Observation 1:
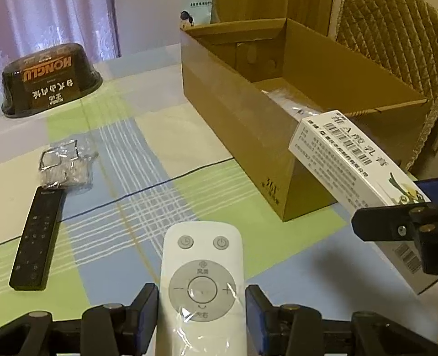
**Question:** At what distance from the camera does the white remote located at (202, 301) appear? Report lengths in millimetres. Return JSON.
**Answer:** {"estimate_mm": 143}

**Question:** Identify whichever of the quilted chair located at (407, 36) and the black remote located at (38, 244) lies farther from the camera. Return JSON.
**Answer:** {"estimate": "quilted chair"}

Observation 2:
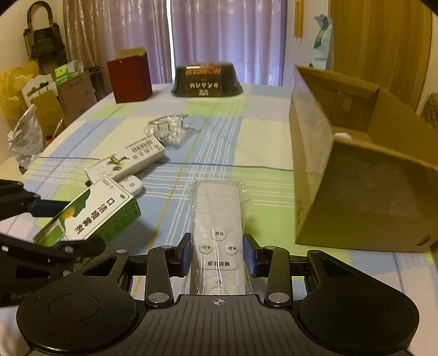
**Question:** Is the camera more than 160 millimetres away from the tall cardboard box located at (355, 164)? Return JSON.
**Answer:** {"estimate": false}

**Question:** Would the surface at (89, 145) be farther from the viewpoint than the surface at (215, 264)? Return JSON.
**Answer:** {"estimate": true}

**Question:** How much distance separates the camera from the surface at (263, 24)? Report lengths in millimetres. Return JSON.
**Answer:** {"estimate_mm": 1008}

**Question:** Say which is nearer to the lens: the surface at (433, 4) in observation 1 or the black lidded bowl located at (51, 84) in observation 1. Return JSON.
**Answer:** {"estimate": "black lidded bowl located at (51, 84) in observation 1"}

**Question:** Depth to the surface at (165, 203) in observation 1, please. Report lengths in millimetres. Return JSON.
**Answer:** {"estimate_mm": 399}

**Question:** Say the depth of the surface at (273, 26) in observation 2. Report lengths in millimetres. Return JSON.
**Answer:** {"estimate_mm": 1002}

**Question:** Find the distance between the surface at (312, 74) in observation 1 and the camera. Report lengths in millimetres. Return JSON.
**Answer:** {"estimate_mm": 569}

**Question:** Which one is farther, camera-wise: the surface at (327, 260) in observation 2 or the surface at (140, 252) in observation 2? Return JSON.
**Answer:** {"estimate": "surface at (140, 252) in observation 2"}

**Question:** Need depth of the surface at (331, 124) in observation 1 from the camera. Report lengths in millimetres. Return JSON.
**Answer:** {"estimate_mm": 207}

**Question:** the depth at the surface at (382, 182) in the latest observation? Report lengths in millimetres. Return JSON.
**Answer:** {"estimate_mm": 124}

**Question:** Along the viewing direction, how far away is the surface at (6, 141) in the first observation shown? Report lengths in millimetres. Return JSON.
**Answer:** {"estimate_mm": 499}

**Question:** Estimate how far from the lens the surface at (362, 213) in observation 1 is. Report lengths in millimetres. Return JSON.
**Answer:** {"estimate_mm": 175}

